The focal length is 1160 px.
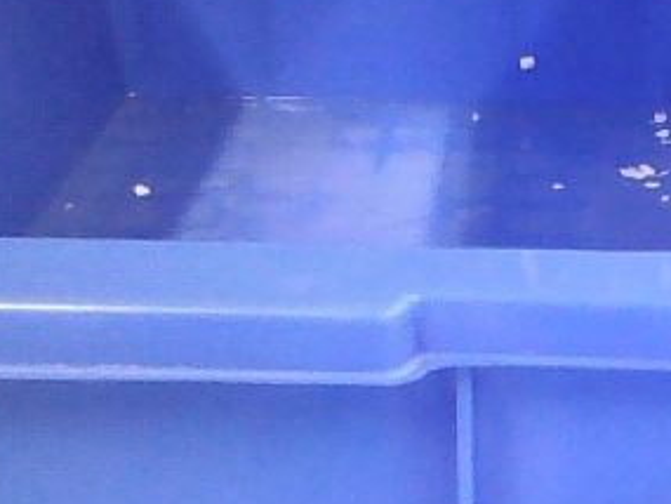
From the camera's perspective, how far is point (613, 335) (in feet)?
0.64

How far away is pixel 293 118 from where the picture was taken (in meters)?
0.66

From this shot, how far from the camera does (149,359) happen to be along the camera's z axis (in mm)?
204

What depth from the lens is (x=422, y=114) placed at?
658mm

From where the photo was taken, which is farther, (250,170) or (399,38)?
(399,38)

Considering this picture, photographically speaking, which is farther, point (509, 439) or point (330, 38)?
point (330, 38)

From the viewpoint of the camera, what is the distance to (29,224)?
0.57 meters

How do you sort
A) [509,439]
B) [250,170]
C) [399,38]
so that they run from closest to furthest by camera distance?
[509,439] → [250,170] → [399,38]

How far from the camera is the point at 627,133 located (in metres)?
0.62

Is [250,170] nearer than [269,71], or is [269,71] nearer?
[250,170]

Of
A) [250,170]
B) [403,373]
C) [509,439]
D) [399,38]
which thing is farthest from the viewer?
[399,38]

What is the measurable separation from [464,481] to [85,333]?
78mm

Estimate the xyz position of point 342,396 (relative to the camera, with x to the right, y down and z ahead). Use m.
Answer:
(0.001, 0.028, 0.222)

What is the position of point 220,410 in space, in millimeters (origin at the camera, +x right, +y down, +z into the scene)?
(-22, 31, 228)

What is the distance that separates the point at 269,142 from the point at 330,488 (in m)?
0.42

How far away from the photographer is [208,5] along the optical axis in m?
0.67

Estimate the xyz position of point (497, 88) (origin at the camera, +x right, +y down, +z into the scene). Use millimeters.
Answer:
(92, -94, 662)

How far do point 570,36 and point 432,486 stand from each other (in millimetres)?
456

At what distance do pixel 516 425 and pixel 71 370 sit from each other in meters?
0.08

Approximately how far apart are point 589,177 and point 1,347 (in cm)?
42.2

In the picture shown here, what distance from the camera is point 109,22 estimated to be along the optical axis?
2.206ft

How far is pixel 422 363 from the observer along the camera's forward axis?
203 millimetres

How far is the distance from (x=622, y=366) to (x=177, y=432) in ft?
0.29
